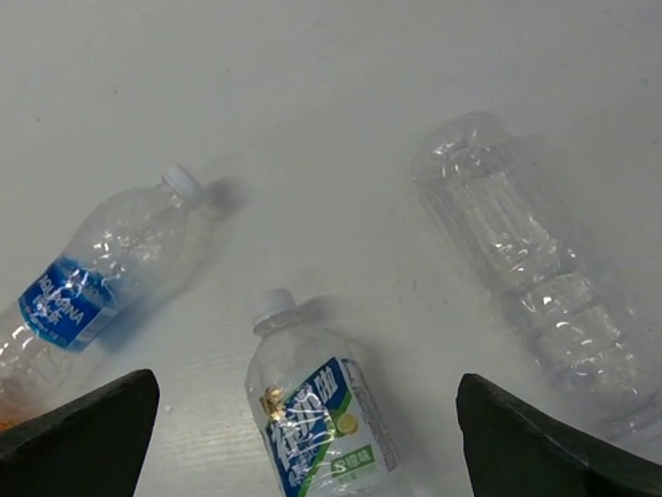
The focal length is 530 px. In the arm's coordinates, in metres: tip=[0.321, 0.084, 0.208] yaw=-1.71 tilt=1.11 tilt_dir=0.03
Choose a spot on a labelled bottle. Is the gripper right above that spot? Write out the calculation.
Labelled bottle: pixel (10, 370)
Spot straight below the gripper: (414, 410)
Error right in the image ~ -0.263 m
Error up in the image ~ 0.026 m
Image right, in the arm's axes = (cos(yaw), sin(yaw)) = (cos(-1.71), sin(-1.71)) = (-0.139, -0.990)
Image up, in the arm's axes = (-sin(yaw), cos(yaw)) = (0.990, -0.139)
Move = error right * image right + error up * image up = -0.263 * (-0.139, -0.990) + 0.026 * (0.990, -0.139) = (0.062, 0.257) m
Target = tip + move = (0.321, 0.084) + (0.062, 0.257) = (0.383, 0.341) m
Length of the move = sqrt(0.062**2 + 0.257**2) = 0.264 m
Lined up (within 0.02 m)? 0.264 >= 0.02, so no
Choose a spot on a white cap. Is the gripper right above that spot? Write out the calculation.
White cap: pixel (176, 177)
Spot straight below the gripper: (414, 410)
Error right in the image ~ -0.141 m
Error up in the image ~ 0.148 m
Image right, in the arm's axes = (cos(yaw), sin(yaw)) = (cos(-1.71), sin(-1.71)) = (-0.139, -0.990)
Image up, in the arm's axes = (-sin(yaw), cos(yaw)) = (0.990, -0.139)
Move = error right * image right + error up * image up = -0.141 * (-0.139, -0.990) + 0.148 * (0.990, -0.139) = (0.166, 0.119) m
Target = tip + move = (0.321, 0.084) + (0.166, 0.119) = (0.487, 0.203) m
Length of the move = sqrt(0.166**2 + 0.119**2) = 0.204 m
Lined up (within 0.02 m)? 0.204 >= 0.02, so no
